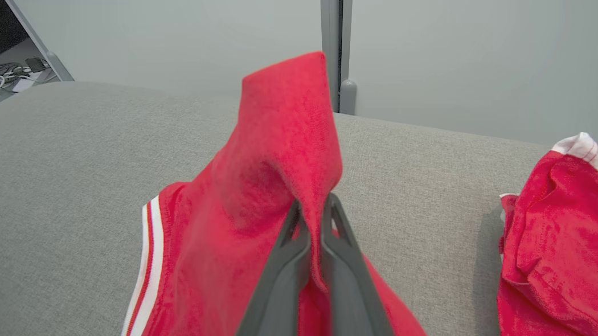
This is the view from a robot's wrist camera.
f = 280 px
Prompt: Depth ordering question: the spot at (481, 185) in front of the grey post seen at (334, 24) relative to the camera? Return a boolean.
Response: true

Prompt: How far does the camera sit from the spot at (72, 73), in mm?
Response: approximately 1001 millimetres

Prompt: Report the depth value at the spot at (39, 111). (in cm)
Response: approximately 47.0 centimetres

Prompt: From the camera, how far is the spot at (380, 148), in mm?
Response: approximately 336 millimetres

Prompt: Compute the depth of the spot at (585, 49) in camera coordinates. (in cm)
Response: approximately 44.9 centimetres

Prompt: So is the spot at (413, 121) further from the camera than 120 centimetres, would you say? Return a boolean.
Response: false

